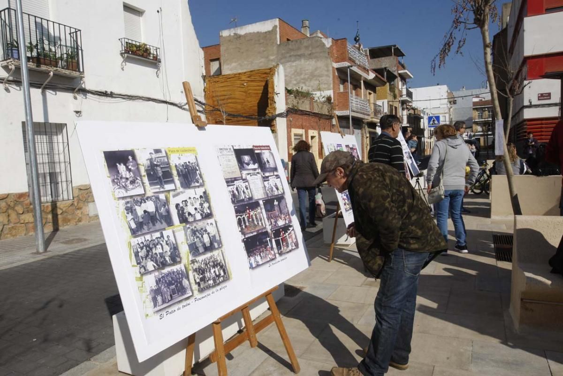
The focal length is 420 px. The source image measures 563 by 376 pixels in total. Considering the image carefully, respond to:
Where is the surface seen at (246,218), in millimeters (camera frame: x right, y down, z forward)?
(-264, 225, 3131)

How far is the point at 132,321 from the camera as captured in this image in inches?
87.4

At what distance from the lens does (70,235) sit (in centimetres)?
923

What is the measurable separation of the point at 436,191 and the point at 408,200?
3.30m

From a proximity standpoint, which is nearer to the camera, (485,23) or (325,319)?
(325,319)

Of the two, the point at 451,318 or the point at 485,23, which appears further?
the point at 485,23

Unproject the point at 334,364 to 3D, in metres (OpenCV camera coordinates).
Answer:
(0.40, 1.33, 3.18)

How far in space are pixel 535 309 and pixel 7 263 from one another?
7505 mm

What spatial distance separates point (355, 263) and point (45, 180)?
318 inches

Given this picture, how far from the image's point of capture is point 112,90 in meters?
11.4

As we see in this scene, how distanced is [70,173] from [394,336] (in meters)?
10.0

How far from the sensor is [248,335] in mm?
3027

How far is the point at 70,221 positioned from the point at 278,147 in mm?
9884

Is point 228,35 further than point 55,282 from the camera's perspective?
Yes

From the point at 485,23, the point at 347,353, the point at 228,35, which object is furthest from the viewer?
the point at 228,35

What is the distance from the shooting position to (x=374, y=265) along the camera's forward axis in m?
2.72

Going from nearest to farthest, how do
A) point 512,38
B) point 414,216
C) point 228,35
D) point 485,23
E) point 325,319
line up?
point 414,216, point 325,319, point 485,23, point 512,38, point 228,35

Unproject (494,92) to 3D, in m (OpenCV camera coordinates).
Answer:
(2.63, -1.18, 5.19)

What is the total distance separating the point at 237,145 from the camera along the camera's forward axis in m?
3.34

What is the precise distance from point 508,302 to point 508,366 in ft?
4.36

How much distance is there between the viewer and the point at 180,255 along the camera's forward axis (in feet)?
8.30

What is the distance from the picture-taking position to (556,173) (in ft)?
33.1

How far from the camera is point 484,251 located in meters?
6.10
